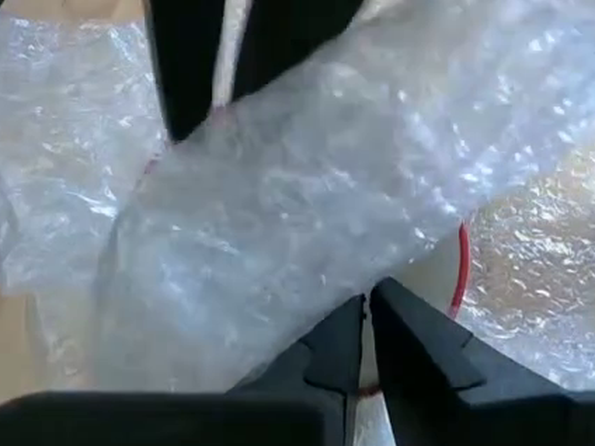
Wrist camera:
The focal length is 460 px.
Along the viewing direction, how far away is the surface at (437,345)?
6.9 centimeters.

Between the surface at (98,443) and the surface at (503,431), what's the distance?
Just about 3.7 centimeters.

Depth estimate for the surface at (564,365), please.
Its depth is about 16.6 centimeters.

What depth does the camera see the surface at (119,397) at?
It's about 3.6 centimeters away.

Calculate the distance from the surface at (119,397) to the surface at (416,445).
About 5.4 centimeters apart.

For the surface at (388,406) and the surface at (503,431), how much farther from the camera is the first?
The gap is 4.4 centimeters.

